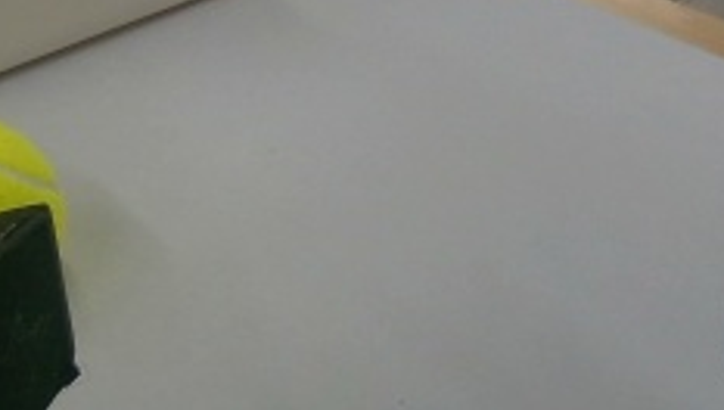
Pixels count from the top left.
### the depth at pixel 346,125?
Around 32.2 cm.

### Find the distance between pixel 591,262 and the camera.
26.1 cm, roughly.

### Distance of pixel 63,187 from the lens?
That's 27.8 cm.

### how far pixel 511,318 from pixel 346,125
My estimate is 12.9 cm.

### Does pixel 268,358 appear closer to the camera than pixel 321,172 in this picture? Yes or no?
Yes

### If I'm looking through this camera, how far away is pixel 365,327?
About 23.1 cm.

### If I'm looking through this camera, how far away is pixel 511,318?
About 23.8 cm from the camera.

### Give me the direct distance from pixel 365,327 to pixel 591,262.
I'd say 9.5 cm.

